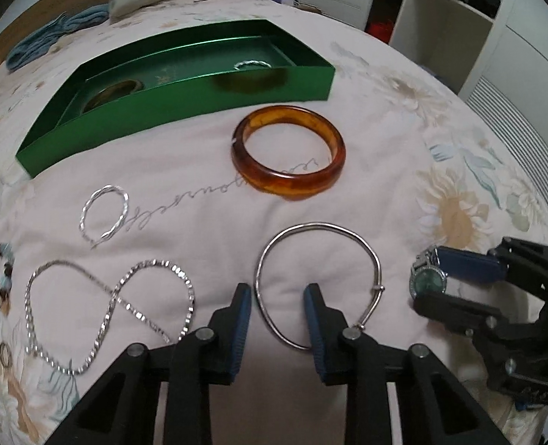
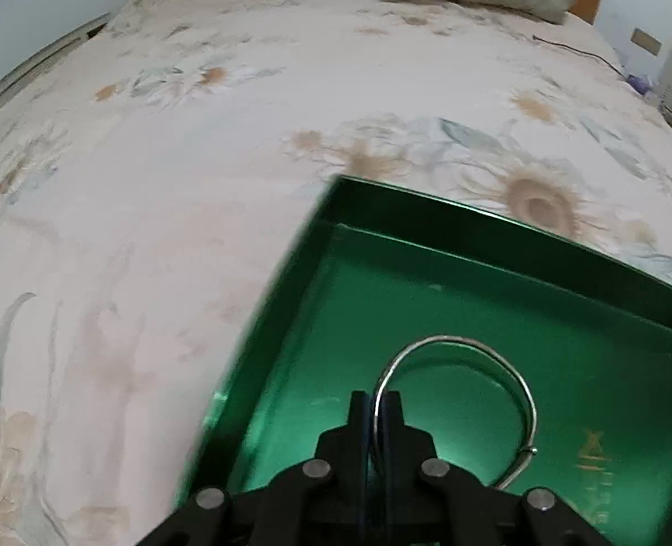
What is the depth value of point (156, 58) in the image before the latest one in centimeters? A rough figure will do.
About 23cm
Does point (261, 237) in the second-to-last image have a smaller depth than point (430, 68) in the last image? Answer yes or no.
Yes
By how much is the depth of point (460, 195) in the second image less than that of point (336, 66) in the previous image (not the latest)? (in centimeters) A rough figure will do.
4cm
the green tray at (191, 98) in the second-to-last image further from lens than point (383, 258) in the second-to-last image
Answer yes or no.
Yes
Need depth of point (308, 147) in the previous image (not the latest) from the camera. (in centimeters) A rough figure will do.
About 15cm
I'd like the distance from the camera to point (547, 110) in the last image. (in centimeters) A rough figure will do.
About 30cm
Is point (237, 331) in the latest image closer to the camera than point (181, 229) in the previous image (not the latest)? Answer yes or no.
No
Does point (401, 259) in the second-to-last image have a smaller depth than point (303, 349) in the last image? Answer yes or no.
Yes
